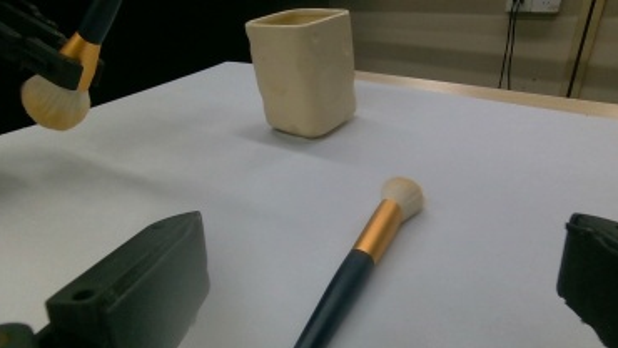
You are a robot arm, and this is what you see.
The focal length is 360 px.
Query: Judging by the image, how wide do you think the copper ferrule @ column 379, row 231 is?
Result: Roughly 1.6 centimeters.
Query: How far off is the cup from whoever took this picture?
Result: About 30.8 centimeters from the camera.
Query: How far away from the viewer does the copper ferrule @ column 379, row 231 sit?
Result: Maybe 21.9 centimeters.
